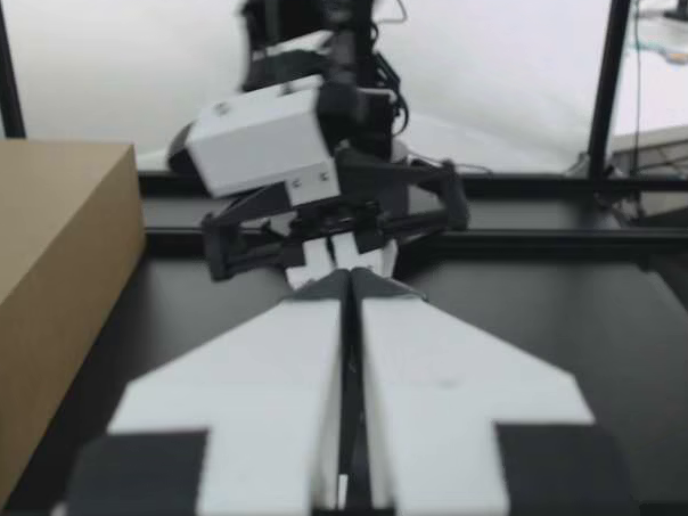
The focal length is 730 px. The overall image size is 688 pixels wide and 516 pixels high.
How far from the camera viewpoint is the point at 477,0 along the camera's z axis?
0.880 meters

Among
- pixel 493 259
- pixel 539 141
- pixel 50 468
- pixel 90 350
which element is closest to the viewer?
pixel 50 468

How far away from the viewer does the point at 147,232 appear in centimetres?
78.7

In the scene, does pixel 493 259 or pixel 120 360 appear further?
pixel 493 259

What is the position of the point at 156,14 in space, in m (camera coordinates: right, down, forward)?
(-0.226, -0.295, 0.879)

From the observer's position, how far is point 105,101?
3.022 feet

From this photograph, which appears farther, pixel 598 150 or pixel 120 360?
pixel 598 150

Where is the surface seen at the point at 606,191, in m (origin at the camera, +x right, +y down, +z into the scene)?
(0.334, -0.084, 0.916)

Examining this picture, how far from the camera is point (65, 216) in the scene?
57.6cm

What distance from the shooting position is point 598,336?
642 millimetres

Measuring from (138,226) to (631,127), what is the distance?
73.7 centimetres

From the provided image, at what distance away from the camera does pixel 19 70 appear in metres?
0.881

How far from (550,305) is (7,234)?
47.2 cm

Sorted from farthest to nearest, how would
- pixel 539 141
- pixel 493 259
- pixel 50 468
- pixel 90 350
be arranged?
pixel 539 141, pixel 493 259, pixel 90 350, pixel 50 468

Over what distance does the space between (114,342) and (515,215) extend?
474 millimetres

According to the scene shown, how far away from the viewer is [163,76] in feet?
3.017

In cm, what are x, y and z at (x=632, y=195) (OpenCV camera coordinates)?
(36.6, -8.0, 91.3)

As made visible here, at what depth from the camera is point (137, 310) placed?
0.681 meters

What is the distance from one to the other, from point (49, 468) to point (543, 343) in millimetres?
405

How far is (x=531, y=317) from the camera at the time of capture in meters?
0.670

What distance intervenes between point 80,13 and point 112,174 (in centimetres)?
30.3

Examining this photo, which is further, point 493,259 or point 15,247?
point 493,259

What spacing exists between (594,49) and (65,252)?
25.85 inches
